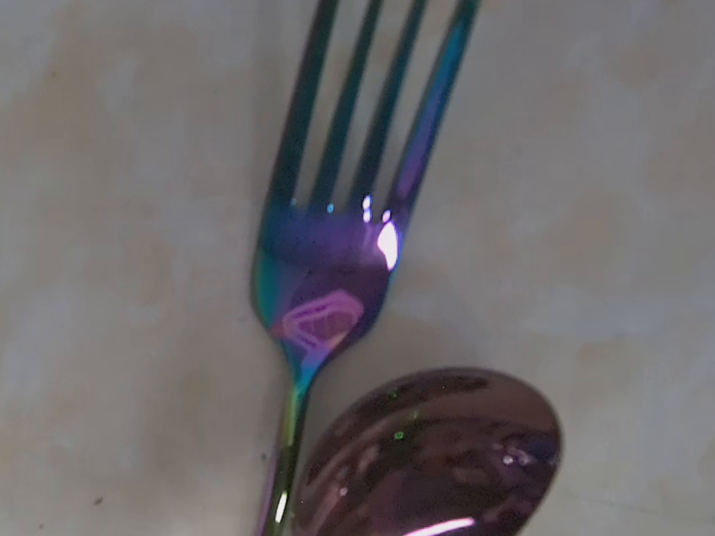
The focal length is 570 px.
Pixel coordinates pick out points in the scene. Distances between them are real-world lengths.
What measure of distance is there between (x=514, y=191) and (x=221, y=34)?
55 millimetres

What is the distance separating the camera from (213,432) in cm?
10.2

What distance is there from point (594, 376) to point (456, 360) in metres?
0.025

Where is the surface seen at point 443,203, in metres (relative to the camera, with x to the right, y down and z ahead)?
(0.013, -0.009, 0.109)

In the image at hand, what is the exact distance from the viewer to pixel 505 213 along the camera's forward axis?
112 mm

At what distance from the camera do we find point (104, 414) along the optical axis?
97 mm

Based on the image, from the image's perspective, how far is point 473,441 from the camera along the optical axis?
10.0cm

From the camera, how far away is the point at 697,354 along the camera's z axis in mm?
124

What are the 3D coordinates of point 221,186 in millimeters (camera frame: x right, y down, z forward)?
(-24, -13, 99)

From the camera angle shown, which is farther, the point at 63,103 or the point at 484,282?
the point at 484,282

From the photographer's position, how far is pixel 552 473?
10.3 centimetres

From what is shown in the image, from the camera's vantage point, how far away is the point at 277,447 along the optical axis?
4.15 inches

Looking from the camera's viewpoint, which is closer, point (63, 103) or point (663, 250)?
point (63, 103)

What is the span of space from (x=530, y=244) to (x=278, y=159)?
4.6 cm

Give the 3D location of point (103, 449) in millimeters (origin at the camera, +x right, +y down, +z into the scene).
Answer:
(-48, 32, 98)

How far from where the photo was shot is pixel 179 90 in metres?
0.096

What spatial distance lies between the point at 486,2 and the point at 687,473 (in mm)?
89

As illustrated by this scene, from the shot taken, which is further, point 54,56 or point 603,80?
point 603,80

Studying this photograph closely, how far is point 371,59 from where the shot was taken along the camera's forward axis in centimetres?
10.4

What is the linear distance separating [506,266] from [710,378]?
0.143 feet
